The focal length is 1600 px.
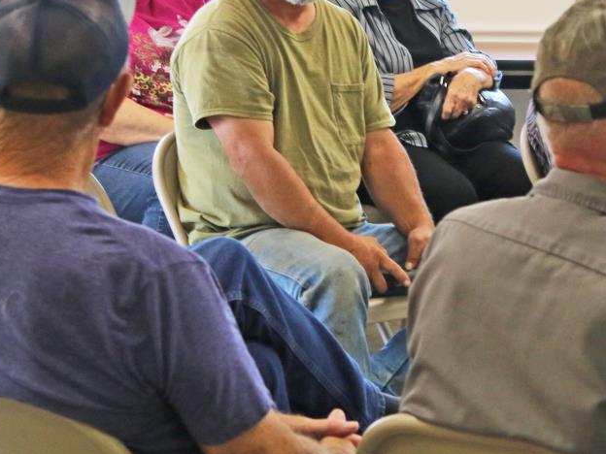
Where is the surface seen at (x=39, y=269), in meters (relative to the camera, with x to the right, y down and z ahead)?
(-0.30, 0.05, 1.85)

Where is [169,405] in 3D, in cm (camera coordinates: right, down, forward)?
(-16, 21, 189)

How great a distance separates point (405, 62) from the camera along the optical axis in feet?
14.3

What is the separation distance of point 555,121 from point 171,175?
2.01 metres

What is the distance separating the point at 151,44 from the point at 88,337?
279cm

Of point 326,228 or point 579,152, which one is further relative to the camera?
point 326,228

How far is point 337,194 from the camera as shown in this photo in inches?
145

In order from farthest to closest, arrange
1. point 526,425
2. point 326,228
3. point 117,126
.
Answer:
point 117,126 → point 326,228 → point 526,425

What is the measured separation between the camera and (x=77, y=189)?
6.46ft

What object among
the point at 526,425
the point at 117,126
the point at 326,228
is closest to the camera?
the point at 526,425

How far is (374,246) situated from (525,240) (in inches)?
72.2

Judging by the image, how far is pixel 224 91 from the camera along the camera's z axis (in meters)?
3.51

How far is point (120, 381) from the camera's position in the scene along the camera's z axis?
185 cm

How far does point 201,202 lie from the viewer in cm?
367

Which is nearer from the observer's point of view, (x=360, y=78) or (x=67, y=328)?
(x=67, y=328)

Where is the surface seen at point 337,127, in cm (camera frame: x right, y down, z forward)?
(8, -23, 372)

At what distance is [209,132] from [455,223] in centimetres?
181

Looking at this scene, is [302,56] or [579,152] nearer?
[579,152]

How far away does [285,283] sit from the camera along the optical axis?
341cm

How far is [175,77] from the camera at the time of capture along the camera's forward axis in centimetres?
367

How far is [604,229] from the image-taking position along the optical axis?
1733 mm

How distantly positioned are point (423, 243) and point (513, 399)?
201cm

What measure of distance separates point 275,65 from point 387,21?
2.86ft
